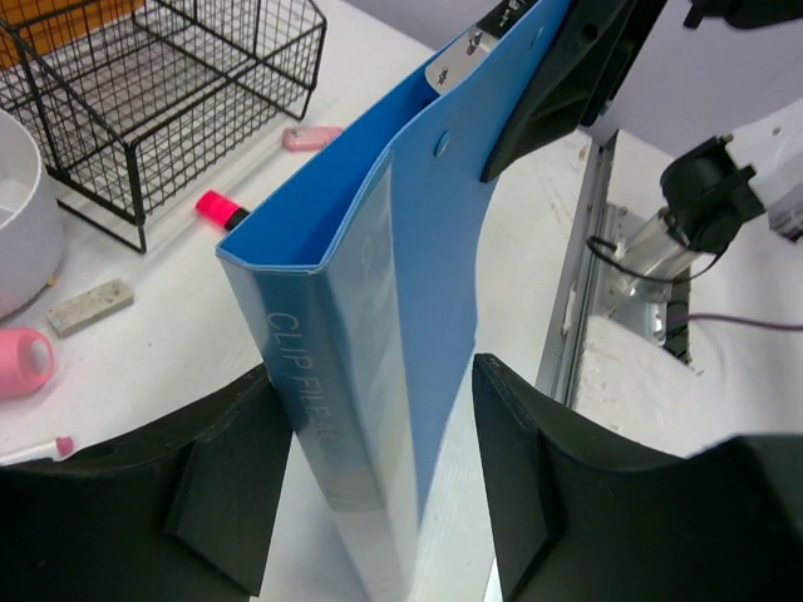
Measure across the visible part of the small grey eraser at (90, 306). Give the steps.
Actual size ≈ 2.2 cm
Opposite edges: (84, 293), (97, 320)
Size in the image = sqrt((97 - 84)^2 + (320 - 293)^2) = 30 px
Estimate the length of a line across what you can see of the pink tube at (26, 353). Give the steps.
Actual size ≈ 4.0 cm
Opposite edges: (26, 329), (26, 393)
Size in the image = 393 - 329 = 64 px
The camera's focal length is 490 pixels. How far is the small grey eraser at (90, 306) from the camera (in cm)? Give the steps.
Depth = focal length * actual size / size in the image = 490 * 2.2 / 30 = 35.9 cm
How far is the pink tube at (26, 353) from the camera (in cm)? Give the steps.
Depth = focal length * actual size / size in the image = 490 * 4.0 / 64 = 30.6 cm
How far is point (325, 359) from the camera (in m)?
0.109
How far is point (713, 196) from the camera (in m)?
0.446
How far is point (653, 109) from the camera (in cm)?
72.9
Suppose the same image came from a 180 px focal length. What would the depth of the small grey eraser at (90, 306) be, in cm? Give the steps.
Depth = focal length * actual size / size in the image = 180 * 2.2 / 30 = 13.2 cm
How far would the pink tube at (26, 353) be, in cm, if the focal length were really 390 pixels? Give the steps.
Depth = focal length * actual size / size in the image = 390 * 4.0 / 64 = 24.4 cm
